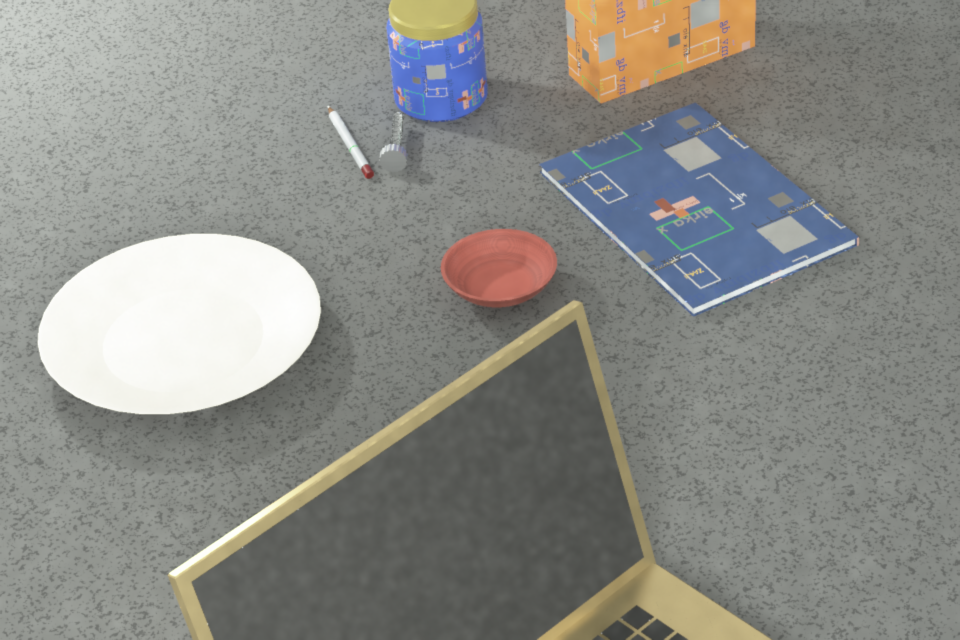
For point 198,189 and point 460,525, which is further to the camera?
point 198,189

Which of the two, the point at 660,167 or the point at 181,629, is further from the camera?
the point at 660,167

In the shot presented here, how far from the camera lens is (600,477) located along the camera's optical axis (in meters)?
1.628

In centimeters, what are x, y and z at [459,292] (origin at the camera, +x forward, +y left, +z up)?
(190.6, 1.6, 2.2)

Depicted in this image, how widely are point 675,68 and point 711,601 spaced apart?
66.3 centimetres

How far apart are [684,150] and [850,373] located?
310mm

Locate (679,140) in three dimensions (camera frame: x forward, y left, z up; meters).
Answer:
(2.072, -0.172, 0.155)

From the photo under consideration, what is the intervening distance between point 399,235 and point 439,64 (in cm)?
17.4

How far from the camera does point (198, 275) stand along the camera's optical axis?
1.971 metres

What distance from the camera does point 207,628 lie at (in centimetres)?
143.6

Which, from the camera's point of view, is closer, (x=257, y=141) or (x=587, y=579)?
(x=587, y=579)

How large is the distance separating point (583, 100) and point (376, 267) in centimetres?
28.8

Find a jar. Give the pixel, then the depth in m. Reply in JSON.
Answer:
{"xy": [437, 58], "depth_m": 2.084}

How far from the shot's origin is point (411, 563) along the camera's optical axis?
153.1cm

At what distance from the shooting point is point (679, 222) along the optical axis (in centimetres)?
198.2

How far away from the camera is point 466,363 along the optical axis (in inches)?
73.84

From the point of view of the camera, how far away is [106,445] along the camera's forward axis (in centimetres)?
182.9

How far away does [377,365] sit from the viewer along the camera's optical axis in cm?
188.1

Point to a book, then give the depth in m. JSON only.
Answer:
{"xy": [697, 208], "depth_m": 1.995}
